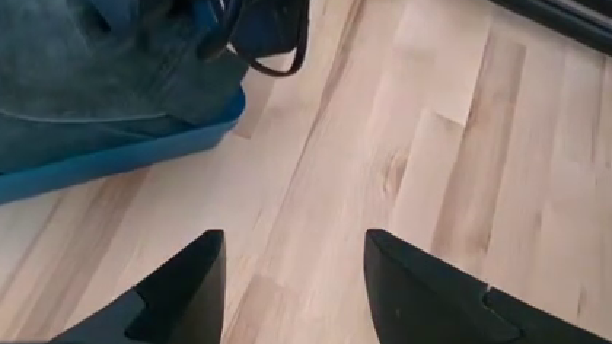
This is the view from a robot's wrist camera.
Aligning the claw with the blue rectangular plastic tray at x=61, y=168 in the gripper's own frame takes 0.14 m left and 0.05 m down.
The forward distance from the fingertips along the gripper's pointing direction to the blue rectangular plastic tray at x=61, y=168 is 0.20 m.
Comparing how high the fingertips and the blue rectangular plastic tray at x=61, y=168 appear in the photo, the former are lower.
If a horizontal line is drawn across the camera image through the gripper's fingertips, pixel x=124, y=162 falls above it.
